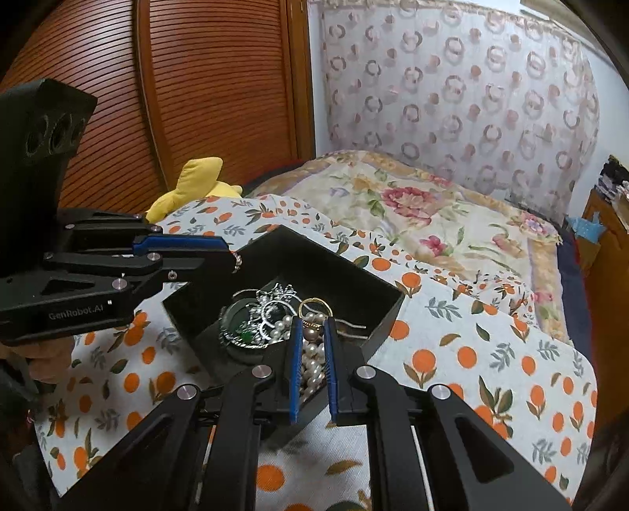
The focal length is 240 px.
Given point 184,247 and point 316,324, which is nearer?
point 184,247

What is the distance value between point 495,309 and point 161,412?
0.278m

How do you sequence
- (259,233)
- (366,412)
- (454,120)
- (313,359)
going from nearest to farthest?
(366,412), (313,359), (259,233), (454,120)

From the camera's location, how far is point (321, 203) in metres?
0.887

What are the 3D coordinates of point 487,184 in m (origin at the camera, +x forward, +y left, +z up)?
(1.445, -1.355, 0.631)

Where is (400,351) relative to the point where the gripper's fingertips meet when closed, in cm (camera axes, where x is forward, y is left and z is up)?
(5.3, -7.1, -3.5)

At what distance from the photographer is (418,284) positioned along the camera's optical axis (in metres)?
0.233

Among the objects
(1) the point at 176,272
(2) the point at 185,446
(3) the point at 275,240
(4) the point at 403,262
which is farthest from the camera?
(4) the point at 403,262

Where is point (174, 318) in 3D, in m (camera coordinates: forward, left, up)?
(0.170, 0.112, -0.043)

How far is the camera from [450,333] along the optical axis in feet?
0.615

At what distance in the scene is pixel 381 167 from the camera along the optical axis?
1.154 m

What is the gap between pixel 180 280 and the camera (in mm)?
111

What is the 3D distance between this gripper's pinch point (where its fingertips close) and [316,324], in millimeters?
50

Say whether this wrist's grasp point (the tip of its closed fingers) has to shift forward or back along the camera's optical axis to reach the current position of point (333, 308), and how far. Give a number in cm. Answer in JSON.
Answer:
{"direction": "forward", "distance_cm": 8.0}

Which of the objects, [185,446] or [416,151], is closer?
[185,446]

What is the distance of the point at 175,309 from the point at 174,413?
0.434 feet

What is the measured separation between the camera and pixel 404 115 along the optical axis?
1537 mm

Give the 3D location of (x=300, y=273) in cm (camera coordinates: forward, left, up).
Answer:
(22.4, 1.2, -0.7)

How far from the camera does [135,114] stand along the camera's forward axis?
52.2 cm

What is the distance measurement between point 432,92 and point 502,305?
168.9cm

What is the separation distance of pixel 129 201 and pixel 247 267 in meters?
0.759

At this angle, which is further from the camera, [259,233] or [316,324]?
[259,233]

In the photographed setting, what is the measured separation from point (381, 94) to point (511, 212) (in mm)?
1355

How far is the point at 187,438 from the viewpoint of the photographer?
4.8cm

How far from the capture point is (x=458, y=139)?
4.589 feet

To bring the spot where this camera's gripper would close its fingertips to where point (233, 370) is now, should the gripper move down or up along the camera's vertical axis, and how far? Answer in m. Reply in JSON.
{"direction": "down", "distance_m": 0.048}

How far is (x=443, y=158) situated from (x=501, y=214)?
0.945 meters
